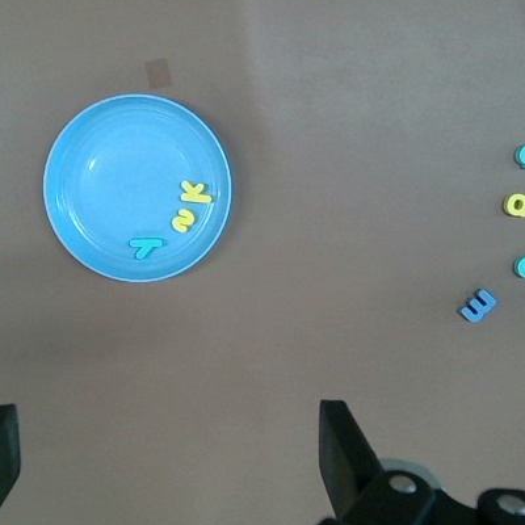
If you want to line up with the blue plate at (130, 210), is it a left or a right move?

Left.

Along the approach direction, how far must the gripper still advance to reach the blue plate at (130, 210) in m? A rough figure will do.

0.40 m ahead.

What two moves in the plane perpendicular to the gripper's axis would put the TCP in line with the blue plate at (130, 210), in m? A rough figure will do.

Move 0.07 m left and 0.04 m up.

